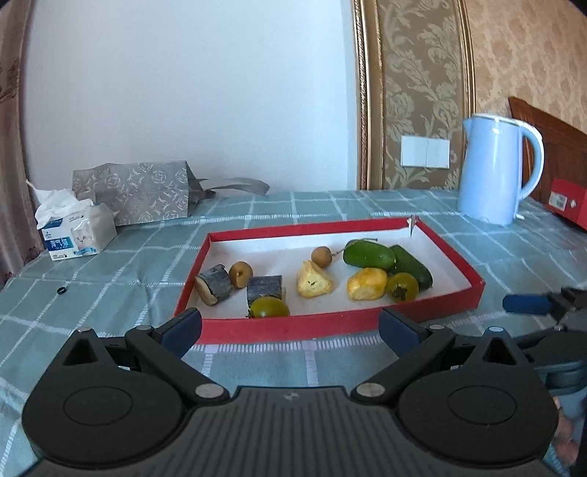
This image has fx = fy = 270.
3D dist the checked tablecloth @ column 110, row 290 to the surface at column 475, row 341 - 38.8 centimeters.
Distance (the red tray @ column 330, row 325, the surface at column 480, row 349) - 16.8 centimeters.
camera-to-red tray @ column 330, row 325 distance - 23.0 centimeters.
which farther the surface at column 294, row 247 or the surface at column 443, row 374 - The surface at column 294, row 247.
distant one of the surface at column 369, row 102, the checked tablecloth @ column 110, row 290 - The surface at column 369, row 102.
distance the surface at column 443, row 374 to the surface at column 369, row 102 - 73.8 centimeters.
camera range to the surface at column 475, row 341 - 7.7 centimeters.
